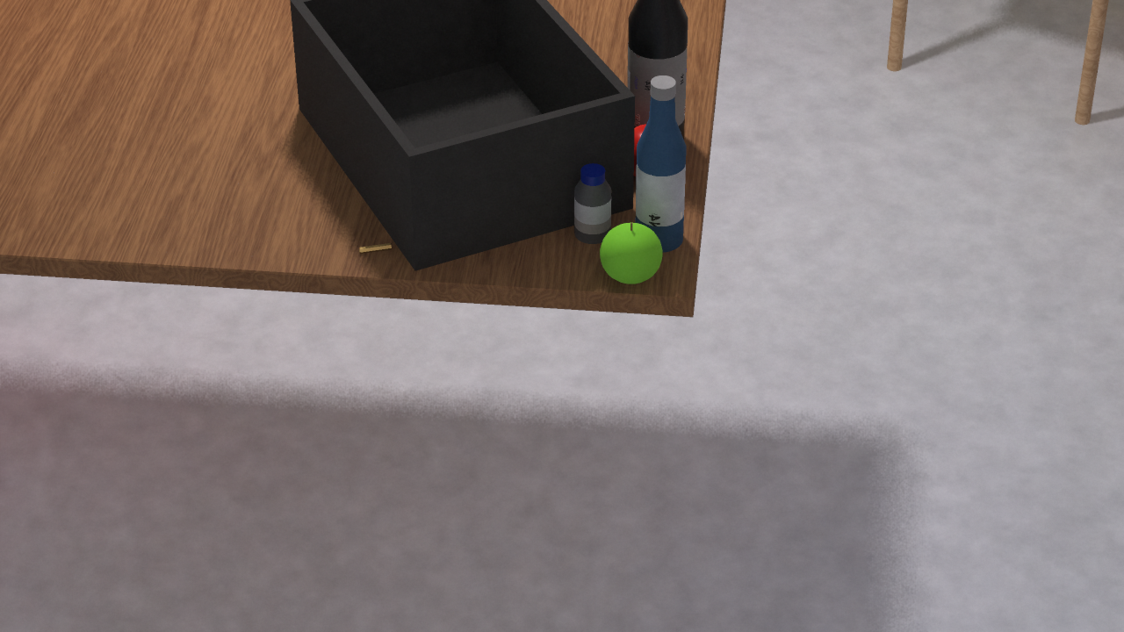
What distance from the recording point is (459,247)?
2.996 meters

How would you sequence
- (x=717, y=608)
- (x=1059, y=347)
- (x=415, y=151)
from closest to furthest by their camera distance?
(x=415, y=151) < (x=717, y=608) < (x=1059, y=347)

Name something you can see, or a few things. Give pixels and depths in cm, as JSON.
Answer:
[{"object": "bottle", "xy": [661, 168], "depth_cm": 293.4}]

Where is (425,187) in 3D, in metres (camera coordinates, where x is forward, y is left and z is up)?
(2.918, 0.164, 0.154)

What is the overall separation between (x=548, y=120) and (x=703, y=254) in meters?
1.311

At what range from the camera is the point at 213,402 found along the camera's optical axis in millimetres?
3916

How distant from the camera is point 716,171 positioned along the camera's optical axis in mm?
4419

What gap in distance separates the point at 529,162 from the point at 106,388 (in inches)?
48.78

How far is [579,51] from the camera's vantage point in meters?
3.072

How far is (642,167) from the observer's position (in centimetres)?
294.7

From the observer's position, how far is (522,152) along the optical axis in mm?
2953

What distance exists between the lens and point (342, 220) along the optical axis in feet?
10.068

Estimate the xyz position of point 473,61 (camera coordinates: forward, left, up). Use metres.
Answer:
(3.336, 0.121, 0.350)

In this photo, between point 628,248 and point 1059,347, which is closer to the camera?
point 628,248

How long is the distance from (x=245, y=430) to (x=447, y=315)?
42.6 centimetres

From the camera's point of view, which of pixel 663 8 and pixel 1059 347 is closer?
pixel 663 8

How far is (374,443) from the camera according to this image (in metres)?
3.836

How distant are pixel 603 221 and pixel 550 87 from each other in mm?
271
